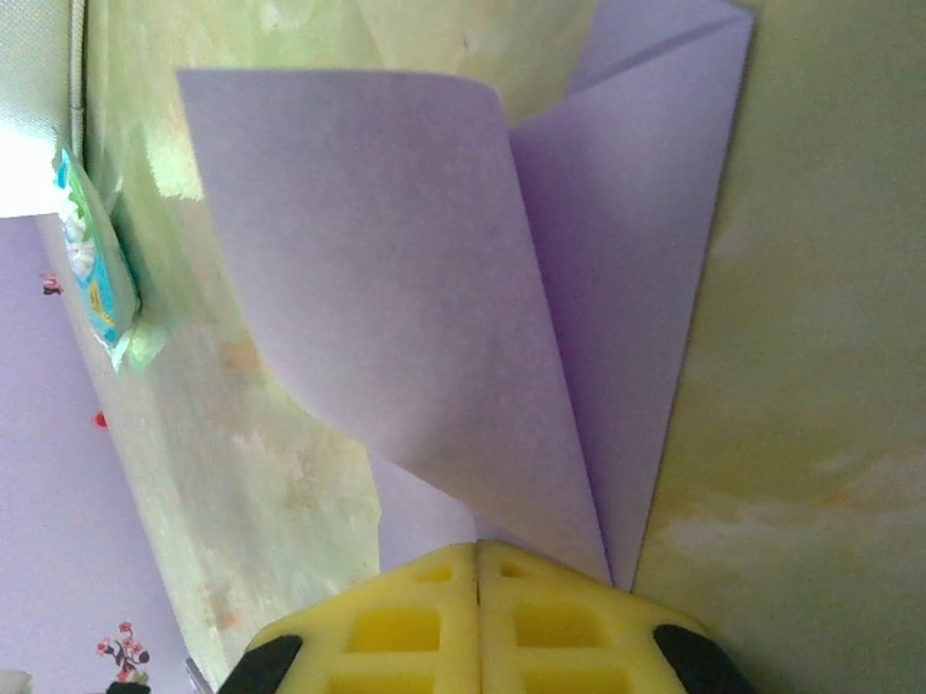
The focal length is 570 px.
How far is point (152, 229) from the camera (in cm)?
21.1
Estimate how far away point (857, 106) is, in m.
0.04
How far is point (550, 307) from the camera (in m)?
0.07
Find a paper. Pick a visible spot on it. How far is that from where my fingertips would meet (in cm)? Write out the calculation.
Where the fingertips would meet: at (477, 568), depth: about 9.3 cm
Paper: at (387, 260), depth: about 5.4 cm
Forward = object depth - fingertip depth = 5.4 - 9.3 = -3.9 cm
Right of the fingertips: about -0.9 cm
Down from the fingertips: about -4.5 cm
Total distance = sqrt(forward^2 + right^2 + down^2) = sqrt((-3.9)^2 + (-0.9)^2 + (-4.5)^2) = 6.0 cm
